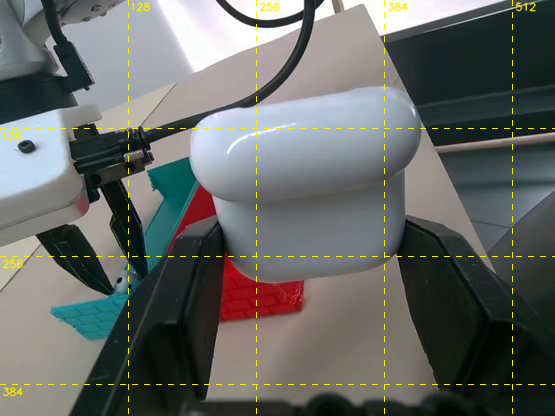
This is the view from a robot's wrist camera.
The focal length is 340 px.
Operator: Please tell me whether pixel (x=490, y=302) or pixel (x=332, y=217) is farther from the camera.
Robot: Pixel (x=332, y=217).
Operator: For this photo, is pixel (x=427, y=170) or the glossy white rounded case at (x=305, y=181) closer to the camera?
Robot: The glossy white rounded case at (x=305, y=181).
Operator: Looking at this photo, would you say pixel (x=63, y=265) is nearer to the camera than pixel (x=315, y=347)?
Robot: No.
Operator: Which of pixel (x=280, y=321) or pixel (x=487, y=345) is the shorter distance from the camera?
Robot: Pixel (x=487, y=345).
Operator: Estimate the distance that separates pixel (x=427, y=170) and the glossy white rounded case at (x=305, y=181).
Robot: 158 mm.
